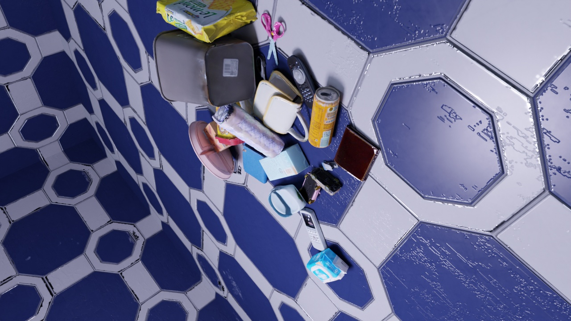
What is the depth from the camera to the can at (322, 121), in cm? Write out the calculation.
Edges: (328, 86), (319, 147)
True size across the line of sight ≈ 14.6 cm
Size in the image = √((328 − 319)² + (147 − 86)²) = 62 px
Focal length ≈ 410 px
Distance = focal length × true size / size in the image = 410 × 14.6 / 62 = 96.5 cm
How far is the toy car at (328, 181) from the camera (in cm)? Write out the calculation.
Edges: (312, 169), (338, 190)
True size across the line of sight ≈ 9.0 cm
Size in the image = √((338 − 312)² + (190 − 169)²) = 33 px
Distance = focal length × true size / size in the image = 410 × 9.0 / 33 = 111.8 cm
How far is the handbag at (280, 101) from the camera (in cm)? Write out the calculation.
Edges: (259, 82), (308, 138)
True size across the line of sight ≈ 19.3 cm
Size in the image = √((308 − 259)² + (138 − 82)²) = 74 px
Distance = focal length × true size / size in the image = 410 × 19.3 / 74 = 106.9 cm
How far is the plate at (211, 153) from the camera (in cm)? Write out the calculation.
Edges: (194, 121), (228, 178)
True size across the line of sight ≈ 22.9 cm
Size in the image = √((228 − 194)² + (178 − 121)²) = 66 px
Distance = focal length × true size / size in the image = 410 × 22.9 / 66 = 142.3 cm
